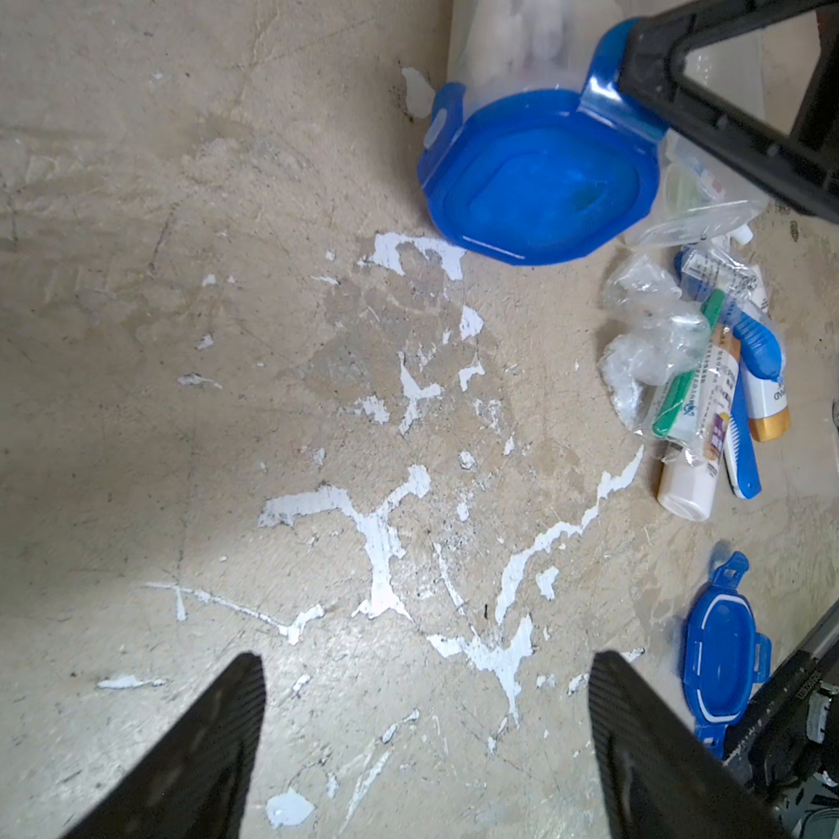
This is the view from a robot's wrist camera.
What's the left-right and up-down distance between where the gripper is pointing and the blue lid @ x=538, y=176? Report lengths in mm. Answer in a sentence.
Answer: To aim the arm at the blue lid @ x=538, y=176, jog it 37 mm to the right and 83 mm up.
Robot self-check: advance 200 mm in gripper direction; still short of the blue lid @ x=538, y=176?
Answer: no
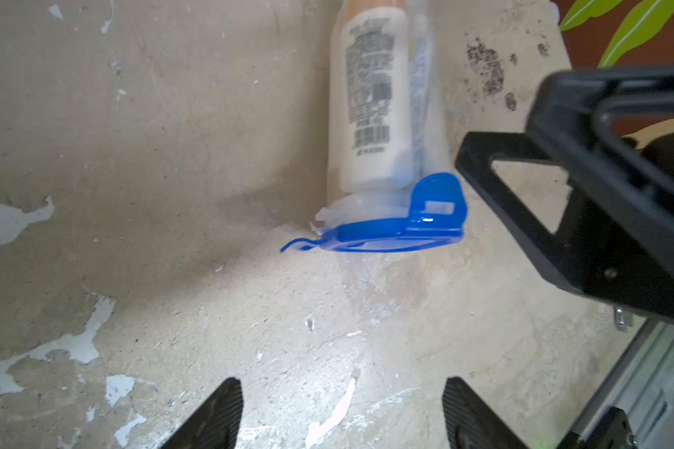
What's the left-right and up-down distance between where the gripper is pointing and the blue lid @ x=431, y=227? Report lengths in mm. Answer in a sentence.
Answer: To aim the arm at the blue lid @ x=431, y=227, jog it 42 mm to the right and 31 mm up.
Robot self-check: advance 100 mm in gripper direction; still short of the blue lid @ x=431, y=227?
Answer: no
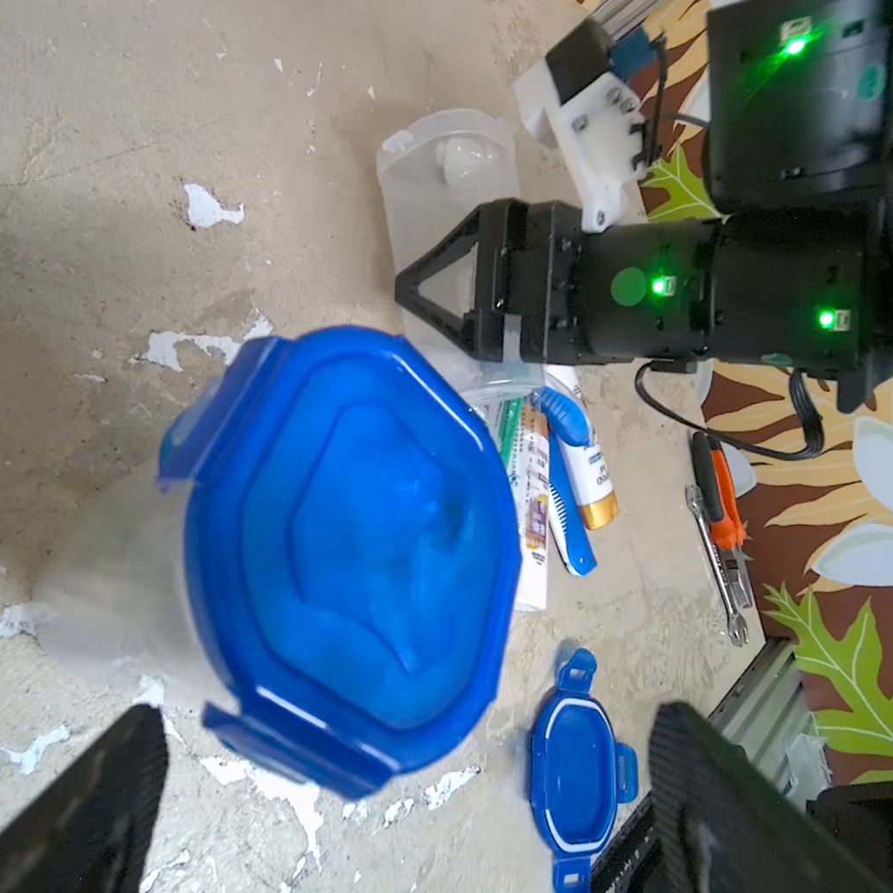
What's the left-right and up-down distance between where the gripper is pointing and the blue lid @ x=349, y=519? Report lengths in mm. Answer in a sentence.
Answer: To aim the arm at the blue lid @ x=349, y=519, jog it 14 mm to the left and 17 mm up.
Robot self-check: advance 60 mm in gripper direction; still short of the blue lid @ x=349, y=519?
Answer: no
